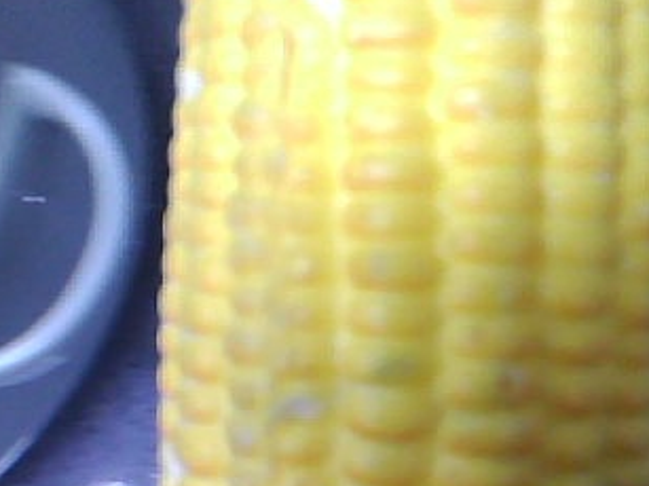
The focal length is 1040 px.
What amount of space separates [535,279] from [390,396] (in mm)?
14

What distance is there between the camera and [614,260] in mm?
82

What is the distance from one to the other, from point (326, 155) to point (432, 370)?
0.060ft

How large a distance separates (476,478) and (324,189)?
0.082ft

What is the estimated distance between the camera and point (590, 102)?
8.1 centimetres

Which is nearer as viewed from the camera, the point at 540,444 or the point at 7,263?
the point at 540,444

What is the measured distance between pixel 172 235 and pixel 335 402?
25 millimetres

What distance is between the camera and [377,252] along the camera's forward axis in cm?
7.8

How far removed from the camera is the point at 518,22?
80 mm

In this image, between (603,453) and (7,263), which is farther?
(7,263)

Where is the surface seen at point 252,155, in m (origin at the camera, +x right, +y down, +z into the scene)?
(-0.006, -0.007, 0.083)

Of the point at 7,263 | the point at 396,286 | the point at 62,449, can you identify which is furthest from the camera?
the point at 62,449

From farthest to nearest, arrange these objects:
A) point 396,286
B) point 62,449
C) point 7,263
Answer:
point 62,449 > point 7,263 > point 396,286

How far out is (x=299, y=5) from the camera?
8.3 centimetres

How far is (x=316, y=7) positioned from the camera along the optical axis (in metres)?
0.082

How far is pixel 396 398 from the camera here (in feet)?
0.252

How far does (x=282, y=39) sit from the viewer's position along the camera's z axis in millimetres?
83

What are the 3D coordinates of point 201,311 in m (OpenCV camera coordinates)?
(-0.010, 0.006, 0.087)

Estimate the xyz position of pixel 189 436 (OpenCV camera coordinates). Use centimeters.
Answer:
(-1.1, 1.6, 8.7)

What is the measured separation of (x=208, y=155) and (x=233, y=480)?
0.089 feet

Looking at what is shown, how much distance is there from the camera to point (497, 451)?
0.257ft

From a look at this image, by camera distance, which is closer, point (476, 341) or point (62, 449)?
point (476, 341)

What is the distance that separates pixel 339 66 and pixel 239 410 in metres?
0.028
